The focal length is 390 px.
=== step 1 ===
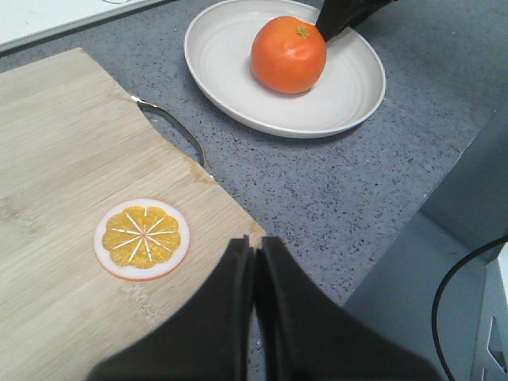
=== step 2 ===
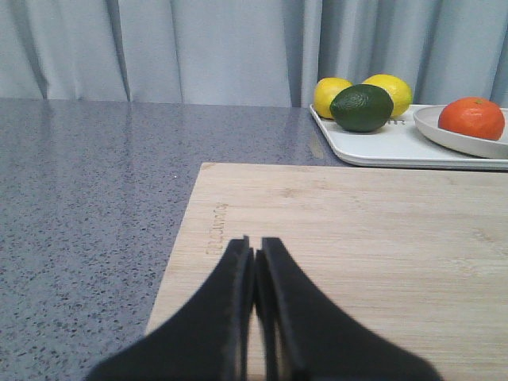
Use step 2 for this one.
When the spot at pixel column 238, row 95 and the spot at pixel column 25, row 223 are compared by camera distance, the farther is the spot at pixel column 238, row 95.
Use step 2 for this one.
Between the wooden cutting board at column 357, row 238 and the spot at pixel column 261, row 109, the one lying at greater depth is the spot at pixel column 261, row 109.
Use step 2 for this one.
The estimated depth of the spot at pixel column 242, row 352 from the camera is 78 mm.
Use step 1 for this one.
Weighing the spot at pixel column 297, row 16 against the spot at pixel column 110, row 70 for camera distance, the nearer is the spot at pixel column 110, row 70.
